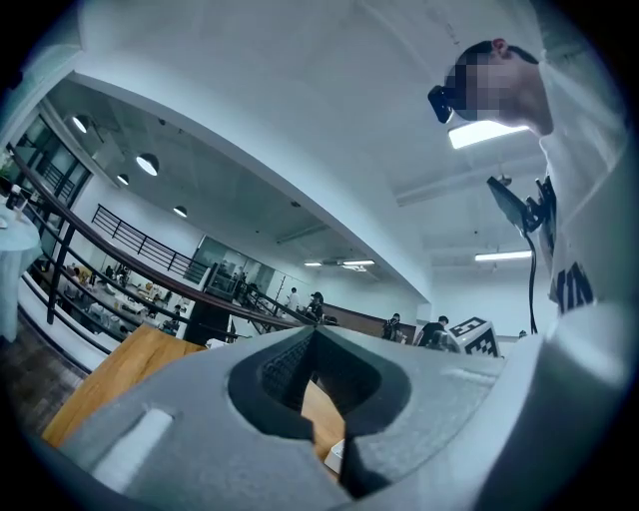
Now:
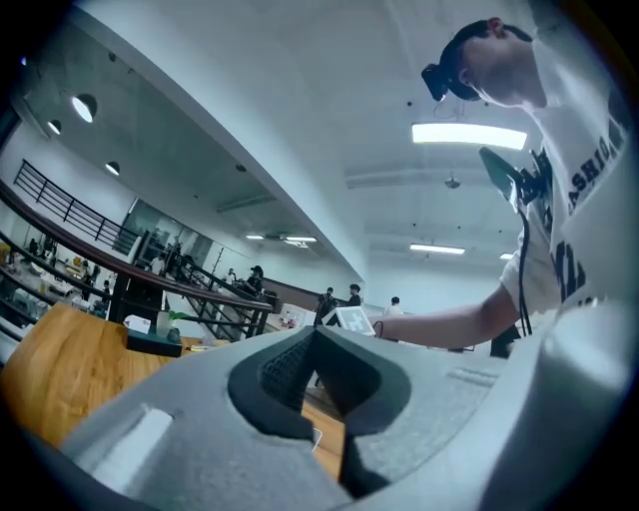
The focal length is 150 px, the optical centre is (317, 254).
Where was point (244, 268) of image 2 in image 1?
[305, 295]
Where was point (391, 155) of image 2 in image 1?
[436, 164]
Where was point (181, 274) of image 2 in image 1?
[246, 301]
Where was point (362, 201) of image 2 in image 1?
[416, 216]
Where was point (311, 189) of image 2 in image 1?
[363, 215]
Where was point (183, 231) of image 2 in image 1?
[247, 262]
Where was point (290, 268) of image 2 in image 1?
[349, 293]
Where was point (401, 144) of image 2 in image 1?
[443, 152]
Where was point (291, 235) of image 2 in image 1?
[348, 259]
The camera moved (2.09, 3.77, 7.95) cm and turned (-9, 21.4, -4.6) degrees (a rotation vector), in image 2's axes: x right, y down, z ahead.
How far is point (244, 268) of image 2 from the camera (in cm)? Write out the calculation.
Match in image 1: (305, 295)
Lens distortion: small
Corrected for the turn = (305, 295) rotated by (9, -21.4, 4.6) degrees = (243, 270)
Shift in y = 270 − 268 = 2 px, too small to triangulate
Depth ≈ 533.7 cm
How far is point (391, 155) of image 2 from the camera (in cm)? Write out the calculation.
Match in image 1: (436, 164)
Lens distortion: too large to triangulate
Depth ≈ 216.4 cm
